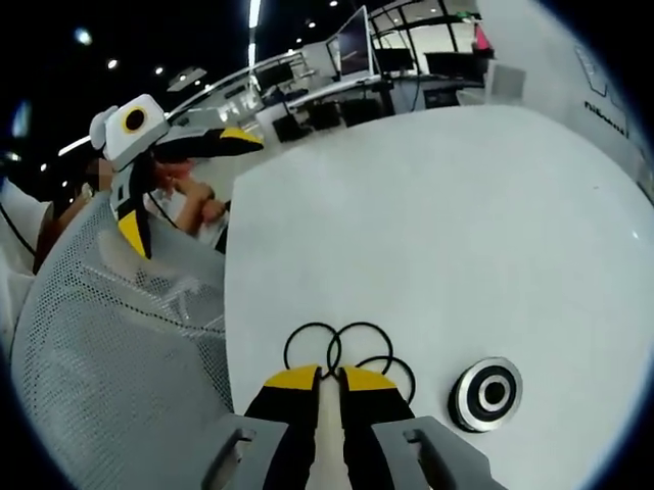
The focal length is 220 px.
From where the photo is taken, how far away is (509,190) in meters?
0.181

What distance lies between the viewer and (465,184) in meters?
0.207

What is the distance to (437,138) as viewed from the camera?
1.017ft

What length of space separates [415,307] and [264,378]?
0.118 meters

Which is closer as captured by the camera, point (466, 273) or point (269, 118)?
point (466, 273)

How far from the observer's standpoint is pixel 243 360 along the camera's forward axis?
145 millimetres

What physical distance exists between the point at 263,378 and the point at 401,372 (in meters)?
0.094

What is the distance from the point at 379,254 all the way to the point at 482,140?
0.340 m

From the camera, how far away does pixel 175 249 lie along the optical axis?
0.200m

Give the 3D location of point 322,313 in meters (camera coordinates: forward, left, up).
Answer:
(0.156, 0.006, -0.040)

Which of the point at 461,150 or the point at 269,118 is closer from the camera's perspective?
the point at 461,150

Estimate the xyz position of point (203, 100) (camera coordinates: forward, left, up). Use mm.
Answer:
(3441, 3025, 3831)

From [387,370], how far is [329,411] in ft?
0.146

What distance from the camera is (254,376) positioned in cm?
13.5

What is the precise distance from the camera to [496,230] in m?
0.155

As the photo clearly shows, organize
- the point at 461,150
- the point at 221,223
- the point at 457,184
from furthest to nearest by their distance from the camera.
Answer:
the point at 221,223
the point at 461,150
the point at 457,184

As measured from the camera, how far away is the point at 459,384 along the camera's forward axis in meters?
0.085
